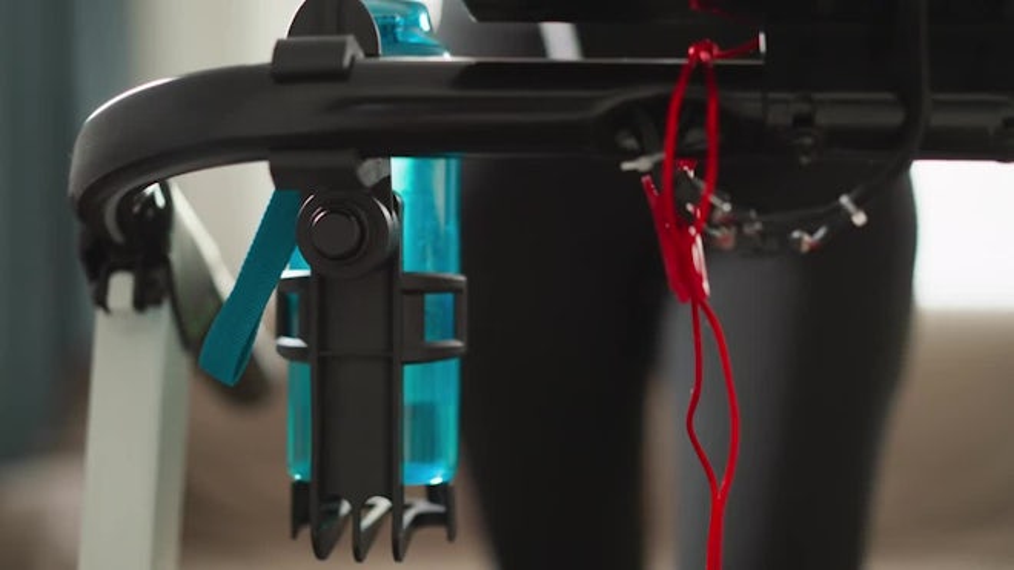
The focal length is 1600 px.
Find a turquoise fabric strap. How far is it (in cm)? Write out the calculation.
Pixel: (251, 291)
Edge pixels: (215, 378), (292, 191)
Size in the image = √((292 - 215)² + (378 - 191)²) = 202 px
Real size ≈ 8.3 cm
Depth = focal length × real size / size in the image = 1600 × 8.3 / 202 = 65.7 cm
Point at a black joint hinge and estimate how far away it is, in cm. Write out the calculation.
Pixel: (314, 59)
Edge pixels: (271, 65), (361, 51)
Size in the image = √((361 - 271)² + (65 - 51)²) = 91 px
Real size ≈ 3.5 cm
Depth = focal length × real size / size in the image = 1600 × 3.5 / 91 = 61.5 cm
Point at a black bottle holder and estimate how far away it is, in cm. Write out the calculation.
Pixel: (358, 354)
Edge pixels: (343, 157), (364, 556)
Size in the image = √((364 - 343)² + (556 - 157)²) = 400 px
Real size ≈ 15.7 cm
Depth = focal length × real size / size in the image = 1600 × 15.7 / 400 = 62.8 cm
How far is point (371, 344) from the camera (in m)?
0.629
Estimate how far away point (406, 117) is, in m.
0.606
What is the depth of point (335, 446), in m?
0.635
